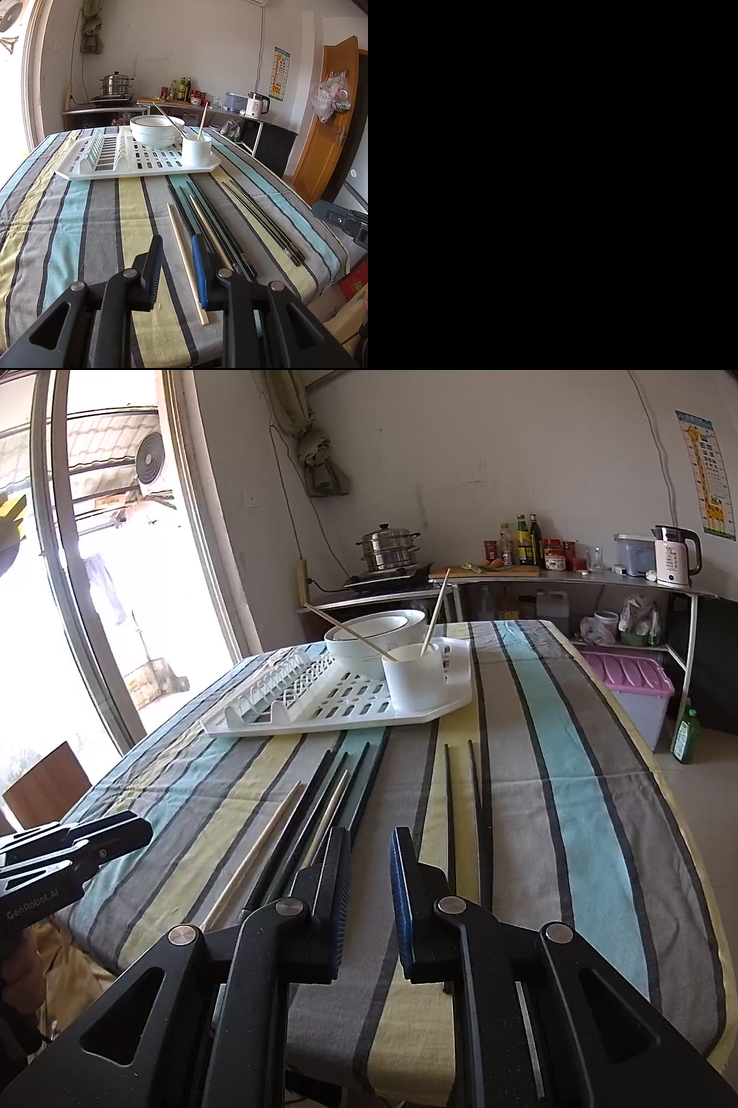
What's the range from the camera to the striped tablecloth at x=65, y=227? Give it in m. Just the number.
0.203
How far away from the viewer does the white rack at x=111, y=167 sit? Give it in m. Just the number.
0.350
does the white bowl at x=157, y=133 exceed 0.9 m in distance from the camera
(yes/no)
No
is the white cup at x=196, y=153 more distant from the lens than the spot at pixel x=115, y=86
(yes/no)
No
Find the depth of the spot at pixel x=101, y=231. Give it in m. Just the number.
0.211
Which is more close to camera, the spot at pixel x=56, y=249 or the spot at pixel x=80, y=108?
spot at pixel x=56, y=249
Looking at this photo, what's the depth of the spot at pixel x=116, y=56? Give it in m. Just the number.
1.271
